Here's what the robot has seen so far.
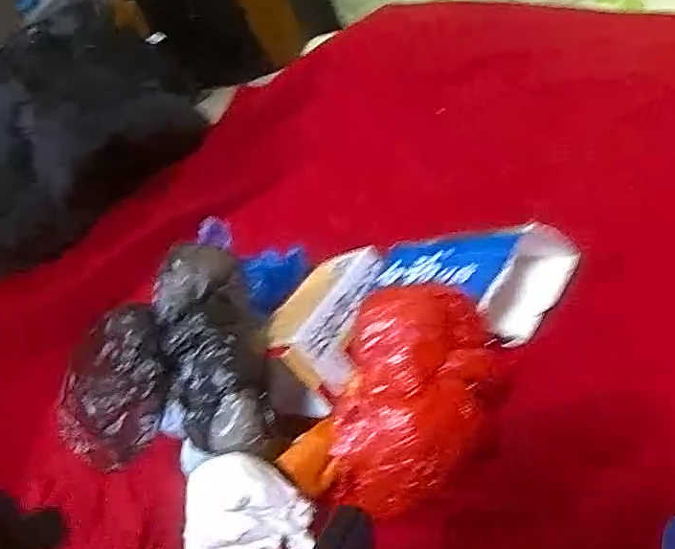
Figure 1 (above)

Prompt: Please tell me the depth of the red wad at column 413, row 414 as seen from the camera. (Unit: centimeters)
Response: about 19.0 centimeters

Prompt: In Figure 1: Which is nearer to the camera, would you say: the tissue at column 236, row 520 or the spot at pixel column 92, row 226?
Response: the tissue at column 236, row 520

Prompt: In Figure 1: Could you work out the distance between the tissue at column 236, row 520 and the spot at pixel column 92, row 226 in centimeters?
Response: about 59.5 centimeters

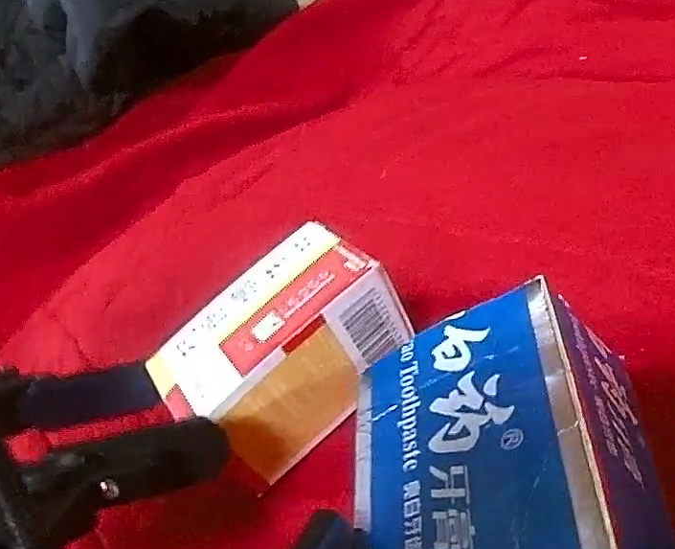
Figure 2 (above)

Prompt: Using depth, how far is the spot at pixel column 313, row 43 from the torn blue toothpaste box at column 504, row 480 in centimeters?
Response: about 49.2 centimeters

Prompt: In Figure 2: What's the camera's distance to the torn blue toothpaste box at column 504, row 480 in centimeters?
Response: about 9.9 centimeters

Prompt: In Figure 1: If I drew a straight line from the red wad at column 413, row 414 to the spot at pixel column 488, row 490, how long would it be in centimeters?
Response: about 5.1 centimeters

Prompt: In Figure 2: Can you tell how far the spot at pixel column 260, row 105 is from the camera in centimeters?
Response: about 50.3 centimeters

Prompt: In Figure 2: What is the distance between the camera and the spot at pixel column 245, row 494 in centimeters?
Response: about 18.9 centimeters

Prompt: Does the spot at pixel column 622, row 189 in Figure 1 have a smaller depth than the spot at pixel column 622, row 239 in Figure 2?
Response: no

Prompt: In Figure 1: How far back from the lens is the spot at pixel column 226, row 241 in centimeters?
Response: about 38.8 centimeters

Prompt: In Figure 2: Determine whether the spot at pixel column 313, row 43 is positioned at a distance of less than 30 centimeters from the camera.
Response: no

